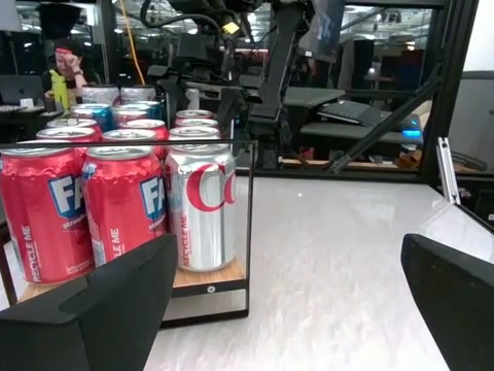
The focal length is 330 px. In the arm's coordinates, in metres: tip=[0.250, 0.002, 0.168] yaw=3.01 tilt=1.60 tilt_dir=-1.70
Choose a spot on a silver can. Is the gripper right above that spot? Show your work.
Silver can: pixel (200, 164)
Spot straight below the gripper: below the image
Offset right in the image ≈ -0.058 m
Offset up in the image ≈ 0.176 m
Image right, in the arm's axes = (cos(yaw), sin(yaw)) = (cos(3.01), sin(3.01)) = (-0.991, 0.131)
Image up, in the arm's axes = (-sin(yaw), cos(yaw)) = (-0.131, -0.991)
Move = offset right × image right + offset up × image up = -0.058 × (-0.991, 0.131) + 0.176 × (-0.131, -0.991) = (0.034, -0.182) m
Target = tip + move = (0.250, 0.002) + (0.034, -0.182) = (0.284, -0.180) m
Distance to move = √(0.034² + (-0.182)²) = 0.185 m
Lined up (within 0.02 m)? 0.185 ≥ 0.02, so no
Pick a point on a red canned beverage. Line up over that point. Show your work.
Red canned beverage: pixel (122, 170)
Spot straight below the gripper: below the image
Offset right in the image ≈ -0.114 m
Offset up in the image ≈ 0.152 m
Image right, in the arm's axes = (cos(yaw), sin(yaw)) = (cos(3.01), sin(3.01)) = (-0.991, 0.131)
Image up, in the arm's axes = (-sin(yaw), cos(yaw)) = (-0.131, -0.991)
Move = offset right × image right + offset up × image up = -0.114 × (-0.991, 0.131) + 0.152 × (-0.131, -0.991) = (0.093, -0.166) m
Target = tip + move = (0.250, 0.002) + (0.093, -0.166) = (0.343, -0.164) m
Distance to move = √(0.093² + (-0.166)²) = 0.190 m
Lined up before moving (within 0.02 m)? 0.190 ≥ 0.02, so no
